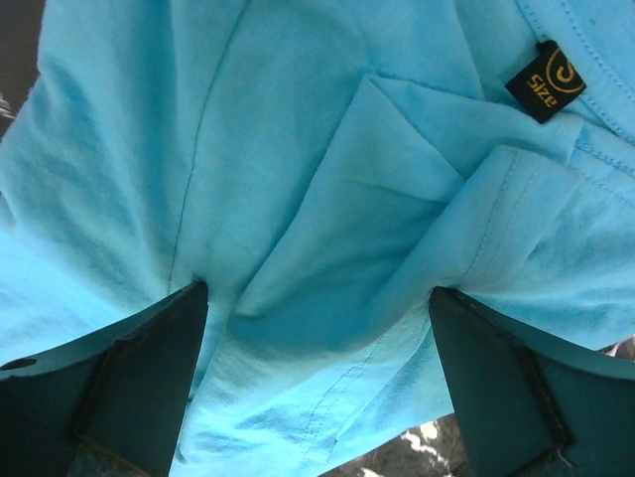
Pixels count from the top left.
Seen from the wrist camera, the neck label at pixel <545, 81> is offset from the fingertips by 6.5cm right.
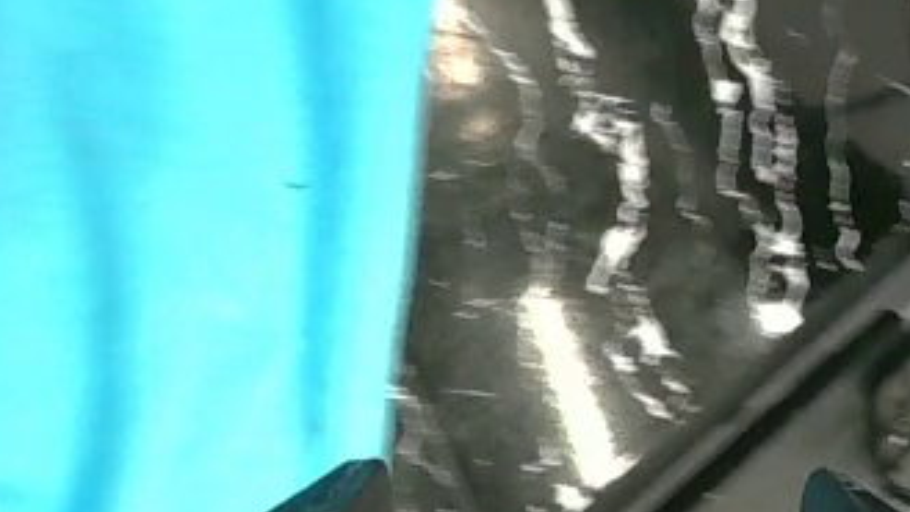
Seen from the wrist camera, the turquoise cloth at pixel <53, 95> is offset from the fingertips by 10.0cm left.
